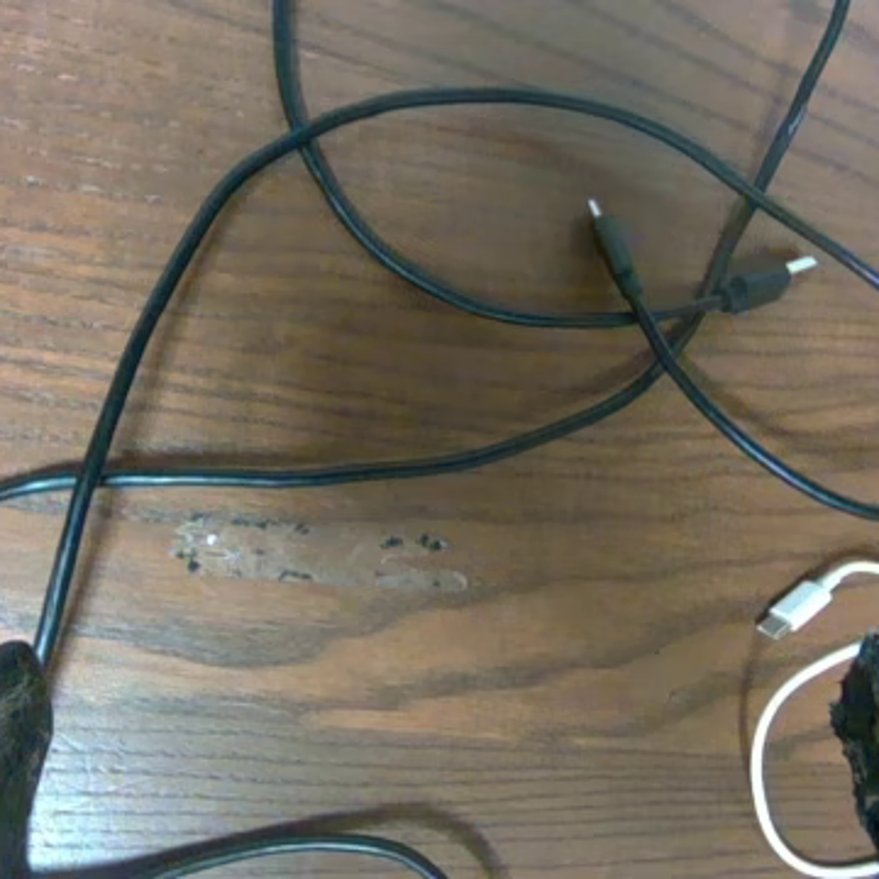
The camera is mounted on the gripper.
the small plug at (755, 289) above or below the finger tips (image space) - Above.
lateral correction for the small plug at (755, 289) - Right.
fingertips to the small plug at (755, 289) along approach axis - 0.183 meters.
